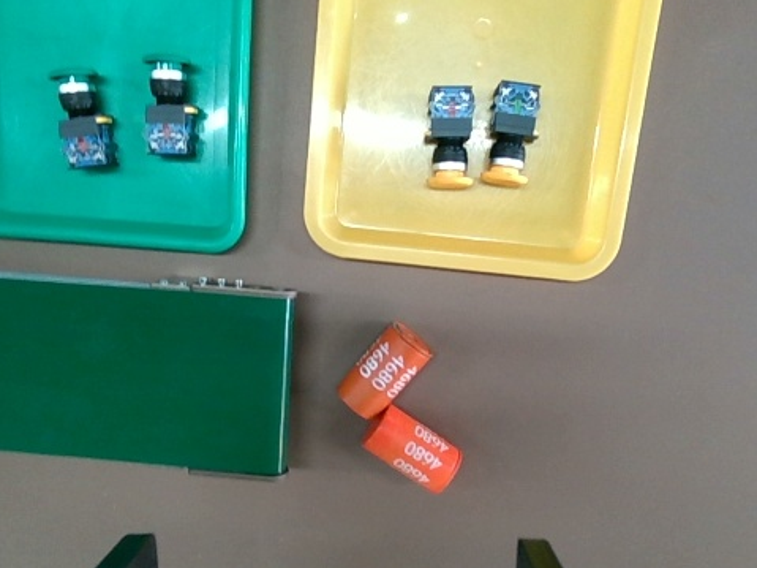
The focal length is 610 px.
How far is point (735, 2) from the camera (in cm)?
49.0
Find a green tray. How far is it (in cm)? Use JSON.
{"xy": [26, 13], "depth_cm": 51.0}
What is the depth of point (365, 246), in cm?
51.8
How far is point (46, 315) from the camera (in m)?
0.491
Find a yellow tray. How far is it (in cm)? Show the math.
Position in the image: (557, 19)
Edges: (312, 91), (640, 116)
Apparent size = √((640 − 312)² + (116 − 91)²) = 329 px
Actual size ≈ 26.4 cm
Depth = focal length × actual size ÷ apparent size = 610 × 26.4 ÷ 329 = 48.9 cm
